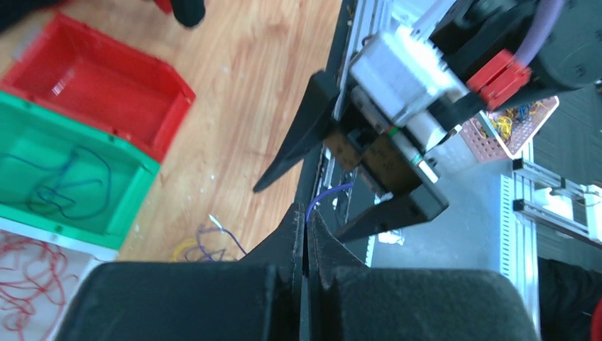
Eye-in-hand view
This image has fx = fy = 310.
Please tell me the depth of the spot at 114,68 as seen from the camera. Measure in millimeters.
About 438 millimeters.

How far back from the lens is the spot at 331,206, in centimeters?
54.5 centimeters, roughly.

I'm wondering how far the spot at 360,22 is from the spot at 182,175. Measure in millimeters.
It comes to 506 millimeters.

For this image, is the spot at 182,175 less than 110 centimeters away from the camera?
Yes

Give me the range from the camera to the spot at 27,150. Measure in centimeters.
Close to 38.8 centimeters.

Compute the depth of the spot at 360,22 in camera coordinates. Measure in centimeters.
Close to 67.7 centimeters.

